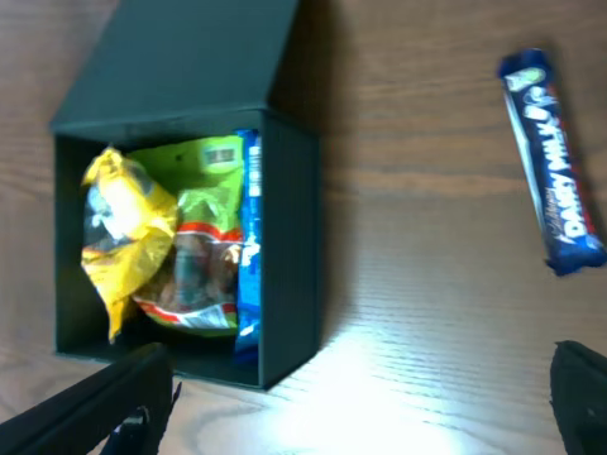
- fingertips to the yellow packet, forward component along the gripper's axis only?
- around 20.5 cm
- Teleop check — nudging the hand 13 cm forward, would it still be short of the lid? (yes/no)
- yes
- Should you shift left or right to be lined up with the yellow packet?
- left
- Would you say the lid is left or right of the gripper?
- left
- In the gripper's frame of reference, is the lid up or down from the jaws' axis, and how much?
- 6.3 cm up
